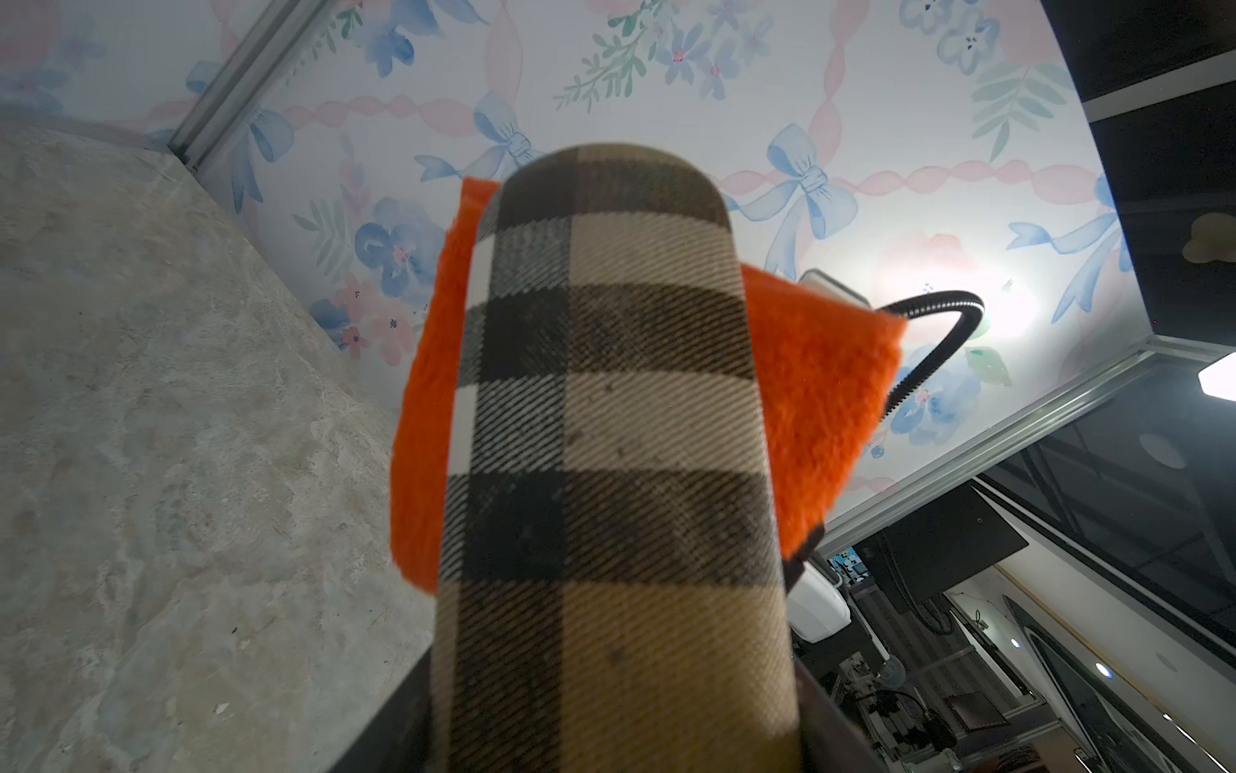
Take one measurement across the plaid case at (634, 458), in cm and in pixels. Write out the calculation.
Actual span ≈ 5.8 cm
Edge pixels: (448, 458), (766, 458)
Span in pixels = 766 − 448 = 318 px
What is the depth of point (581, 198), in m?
0.095
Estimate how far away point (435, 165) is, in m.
0.620
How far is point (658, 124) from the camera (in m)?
0.580
